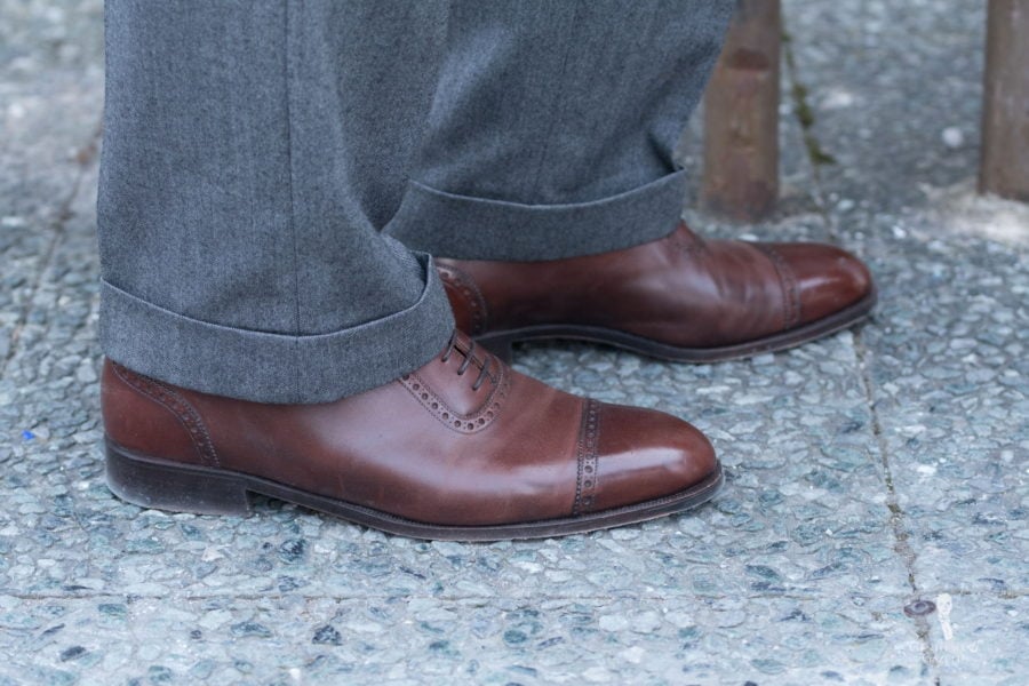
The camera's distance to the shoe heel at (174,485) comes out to 39.8 inches.
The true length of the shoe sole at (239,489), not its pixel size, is 11.7 inches.
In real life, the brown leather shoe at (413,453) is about 11.8 inches long.
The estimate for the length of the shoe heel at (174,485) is 2.9 inches.
